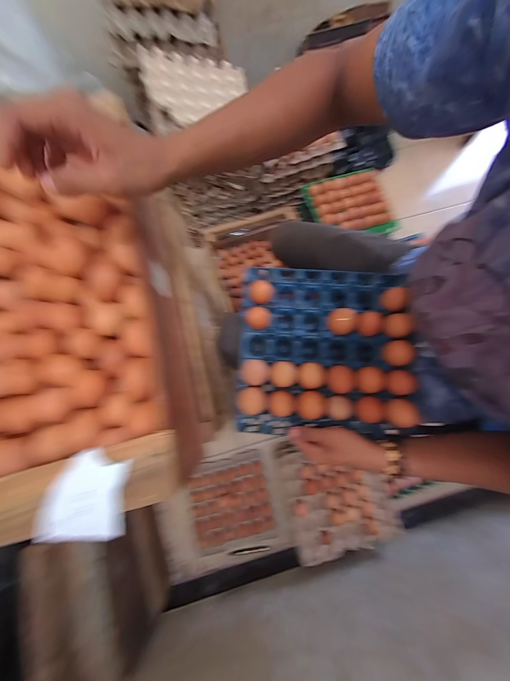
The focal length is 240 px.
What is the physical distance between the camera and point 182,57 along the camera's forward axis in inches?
28.02

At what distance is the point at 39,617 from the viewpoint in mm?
427

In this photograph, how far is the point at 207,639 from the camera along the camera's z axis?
0.648 metres

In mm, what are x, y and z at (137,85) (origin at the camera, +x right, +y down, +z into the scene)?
(-393, -855, 791)

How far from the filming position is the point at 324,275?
427 millimetres

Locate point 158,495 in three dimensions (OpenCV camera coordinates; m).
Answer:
(-0.090, 0.145, 0.221)

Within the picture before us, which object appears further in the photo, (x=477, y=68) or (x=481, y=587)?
(x=481, y=587)

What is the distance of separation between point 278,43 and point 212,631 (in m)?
2.208

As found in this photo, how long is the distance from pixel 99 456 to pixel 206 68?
1.060m

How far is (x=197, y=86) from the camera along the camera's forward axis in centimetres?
70.8

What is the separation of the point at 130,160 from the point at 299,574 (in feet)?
3.488

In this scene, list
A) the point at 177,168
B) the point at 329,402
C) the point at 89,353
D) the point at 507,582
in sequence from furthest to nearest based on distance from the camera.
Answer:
the point at 507,582 → the point at 329,402 → the point at 89,353 → the point at 177,168

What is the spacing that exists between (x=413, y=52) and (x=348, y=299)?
288 millimetres

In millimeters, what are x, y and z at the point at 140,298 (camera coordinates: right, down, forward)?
(-146, -54, 302)

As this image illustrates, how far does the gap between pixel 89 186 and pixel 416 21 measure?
11.93 inches

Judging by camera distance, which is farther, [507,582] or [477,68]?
[507,582]

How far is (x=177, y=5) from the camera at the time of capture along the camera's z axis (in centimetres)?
66.8

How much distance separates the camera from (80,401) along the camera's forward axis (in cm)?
28.8

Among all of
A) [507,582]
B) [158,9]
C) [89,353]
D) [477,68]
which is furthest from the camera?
[158,9]

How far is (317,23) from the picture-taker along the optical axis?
104.5cm

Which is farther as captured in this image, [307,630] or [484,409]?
[307,630]

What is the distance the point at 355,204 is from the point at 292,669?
1.309 metres

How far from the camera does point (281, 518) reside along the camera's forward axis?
0.864m
